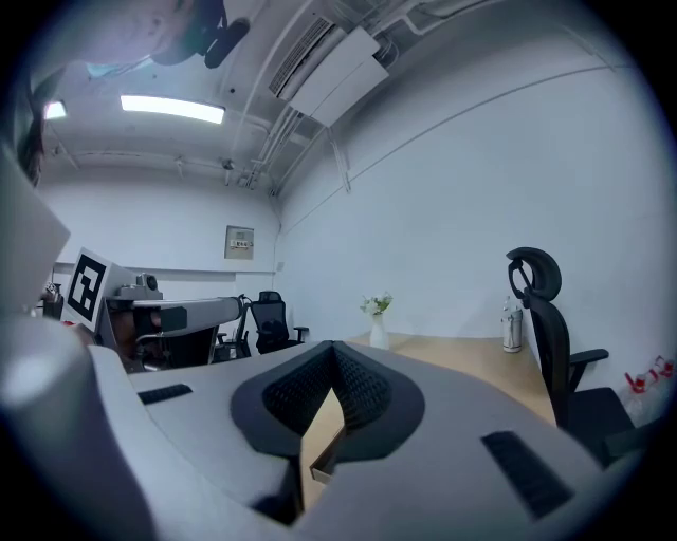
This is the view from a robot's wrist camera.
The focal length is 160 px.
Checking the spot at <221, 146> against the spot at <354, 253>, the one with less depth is the spot at <354, 253>.
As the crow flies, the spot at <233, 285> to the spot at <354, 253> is 2.12 metres.
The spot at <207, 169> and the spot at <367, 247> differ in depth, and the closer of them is the spot at <367, 247>.
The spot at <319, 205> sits 1.89 metres from the camera.
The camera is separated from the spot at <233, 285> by 2.35 metres.
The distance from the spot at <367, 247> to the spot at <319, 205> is 0.95 metres.
